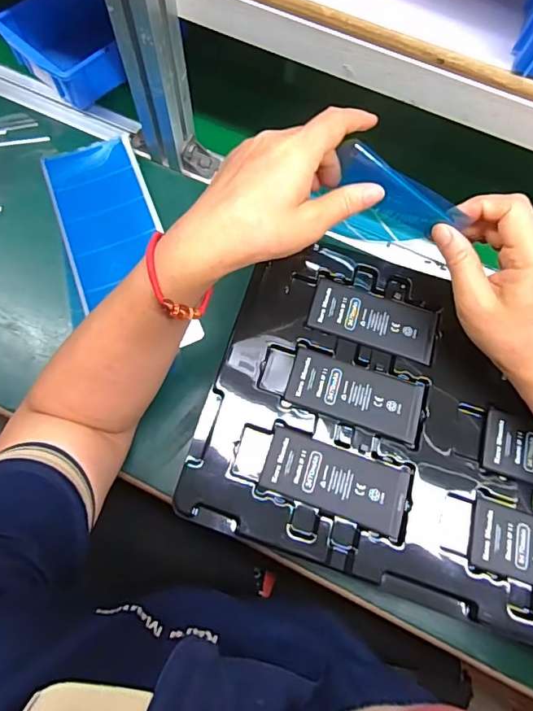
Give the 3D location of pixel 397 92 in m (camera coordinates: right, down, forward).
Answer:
(0.103, -0.209, 0.348)

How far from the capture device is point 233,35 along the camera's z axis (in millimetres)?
362

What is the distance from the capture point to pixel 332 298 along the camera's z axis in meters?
0.398

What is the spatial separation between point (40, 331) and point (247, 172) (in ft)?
0.989

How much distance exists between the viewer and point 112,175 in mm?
508

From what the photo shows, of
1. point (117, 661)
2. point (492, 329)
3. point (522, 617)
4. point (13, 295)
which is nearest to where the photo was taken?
point (117, 661)

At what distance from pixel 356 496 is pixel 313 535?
0.129ft

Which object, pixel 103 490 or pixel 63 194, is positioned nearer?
pixel 103 490

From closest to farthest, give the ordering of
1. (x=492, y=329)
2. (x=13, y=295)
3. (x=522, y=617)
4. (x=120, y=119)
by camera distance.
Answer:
(x=492, y=329) < (x=522, y=617) < (x=13, y=295) < (x=120, y=119)

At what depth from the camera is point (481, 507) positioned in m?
0.369

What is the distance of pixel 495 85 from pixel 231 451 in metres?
0.320

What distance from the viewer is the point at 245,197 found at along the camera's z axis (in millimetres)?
272

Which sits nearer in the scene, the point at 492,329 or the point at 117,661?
the point at 117,661

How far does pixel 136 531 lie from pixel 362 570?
0.227m

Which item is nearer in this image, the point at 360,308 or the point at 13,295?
the point at 360,308

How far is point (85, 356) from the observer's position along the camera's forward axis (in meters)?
0.348

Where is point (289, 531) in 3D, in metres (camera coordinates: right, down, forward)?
(0.015, 0.112, 0.357)

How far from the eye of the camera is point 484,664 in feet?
1.445

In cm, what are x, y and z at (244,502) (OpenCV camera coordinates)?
(-1.6, 9.4, 35.8)

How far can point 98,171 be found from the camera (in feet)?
1.667

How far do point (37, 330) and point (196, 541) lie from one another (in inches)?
10.09

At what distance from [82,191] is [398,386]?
15.17 inches

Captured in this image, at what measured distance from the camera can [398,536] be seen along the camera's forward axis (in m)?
0.362
